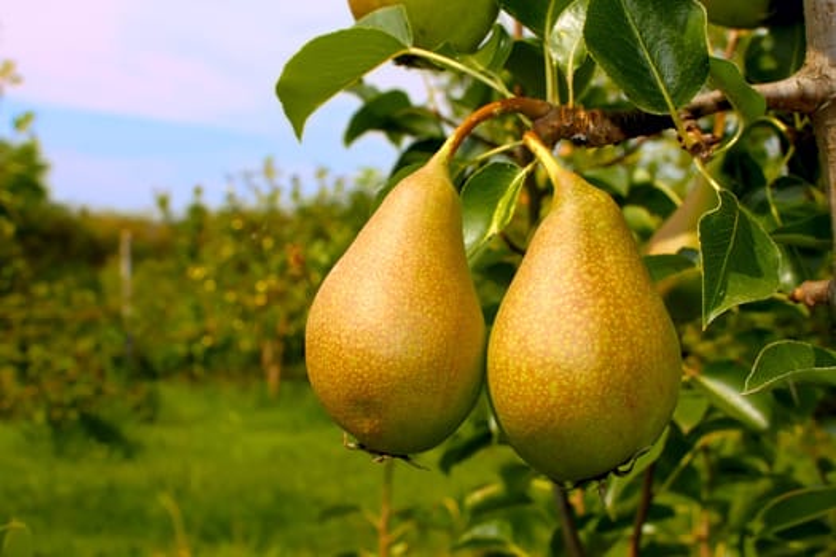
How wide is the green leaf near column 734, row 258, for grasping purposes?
2.7 cm
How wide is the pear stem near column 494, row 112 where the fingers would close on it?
0.5 cm
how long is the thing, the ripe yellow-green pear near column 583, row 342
10.0 cm
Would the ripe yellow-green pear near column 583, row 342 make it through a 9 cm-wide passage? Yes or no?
yes
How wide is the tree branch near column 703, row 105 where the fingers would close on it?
1.3 cm
